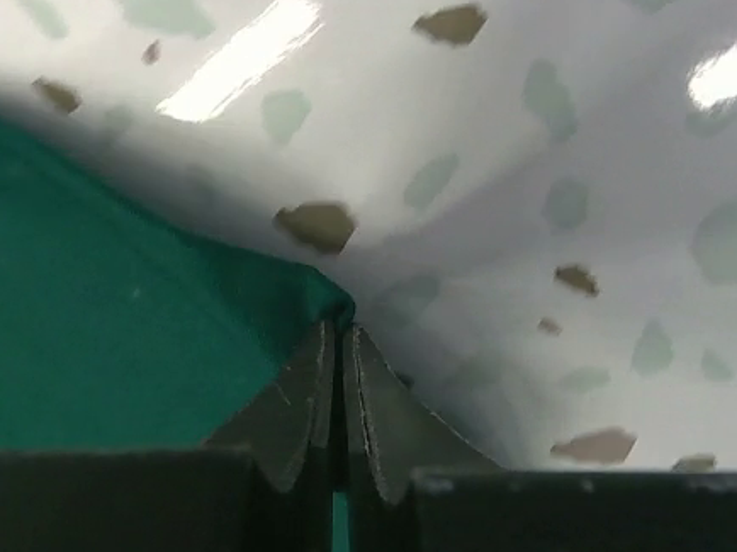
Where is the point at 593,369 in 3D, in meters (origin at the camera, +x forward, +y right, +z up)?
(0.160, 0.053, -0.022)

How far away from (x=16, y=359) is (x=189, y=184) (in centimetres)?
10.3

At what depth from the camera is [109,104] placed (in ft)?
0.518

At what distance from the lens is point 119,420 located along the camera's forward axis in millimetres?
217

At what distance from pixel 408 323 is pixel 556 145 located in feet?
0.193

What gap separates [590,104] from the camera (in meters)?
0.126

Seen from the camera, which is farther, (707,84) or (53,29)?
(53,29)

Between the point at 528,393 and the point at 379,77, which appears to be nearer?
the point at 379,77

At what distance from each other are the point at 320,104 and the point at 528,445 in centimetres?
10.4

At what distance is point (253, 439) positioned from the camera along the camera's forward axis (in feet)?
0.274

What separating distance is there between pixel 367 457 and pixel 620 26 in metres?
0.088

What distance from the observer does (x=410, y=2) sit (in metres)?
0.125

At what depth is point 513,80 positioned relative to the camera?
0.420 feet

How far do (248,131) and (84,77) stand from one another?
4.3 cm

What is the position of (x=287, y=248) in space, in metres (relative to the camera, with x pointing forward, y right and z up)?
(0.167, -0.020, 0.007)

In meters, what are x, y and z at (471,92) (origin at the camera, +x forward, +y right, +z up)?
(0.132, 0.020, 0.036)

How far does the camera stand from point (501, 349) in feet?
0.538

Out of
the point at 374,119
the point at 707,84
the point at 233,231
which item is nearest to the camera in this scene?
the point at 707,84

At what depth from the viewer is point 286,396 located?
0.326 ft

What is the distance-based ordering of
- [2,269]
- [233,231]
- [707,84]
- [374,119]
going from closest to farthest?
1. [707,84]
2. [374,119]
3. [233,231]
4. [2,269]

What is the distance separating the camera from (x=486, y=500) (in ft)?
0.108

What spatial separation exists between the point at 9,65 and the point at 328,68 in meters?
0.084
